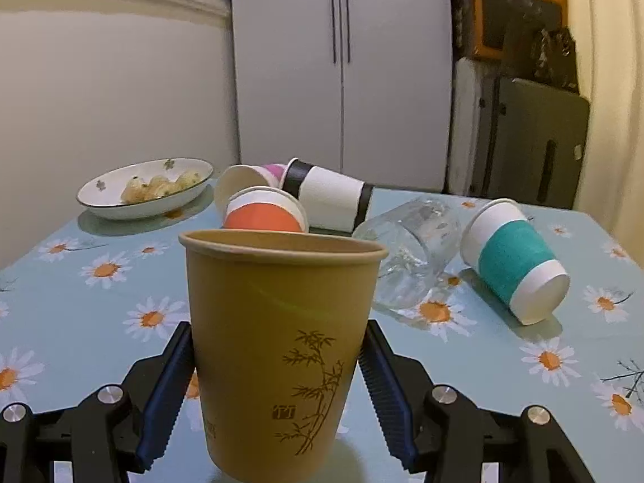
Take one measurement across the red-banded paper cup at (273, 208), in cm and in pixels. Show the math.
True span ≈ 6.5 cm
Opposite edges: (227, 206), (303, 210)
Apparent span = √((303 − 227)² + (210 − 206)²) = 76 px
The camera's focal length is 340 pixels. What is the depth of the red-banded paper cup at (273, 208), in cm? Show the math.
Distance = focal length × true span / apparent span = 340 × 6.5 / 76 = 29.1 cm
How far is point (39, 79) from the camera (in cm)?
55.5
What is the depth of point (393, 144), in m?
1.488
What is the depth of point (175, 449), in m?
0.156
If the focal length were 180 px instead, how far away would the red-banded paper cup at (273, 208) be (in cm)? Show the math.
Distance = focal length × true span / apparent span = 180 × 6.5 / 76 = 15.4 cm
